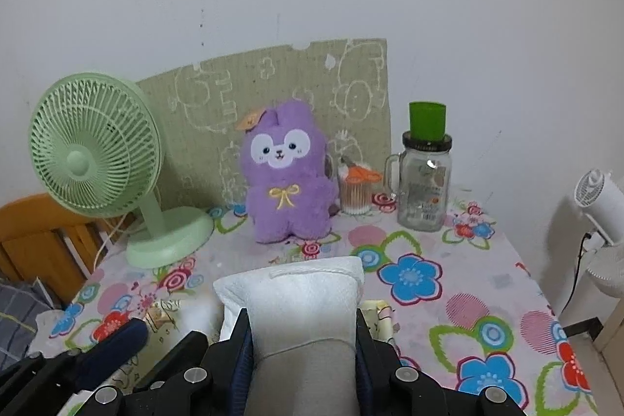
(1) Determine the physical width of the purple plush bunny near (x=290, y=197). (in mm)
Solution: 124 millimeters
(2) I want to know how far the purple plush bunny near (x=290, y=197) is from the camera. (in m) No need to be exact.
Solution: 0.43 meters
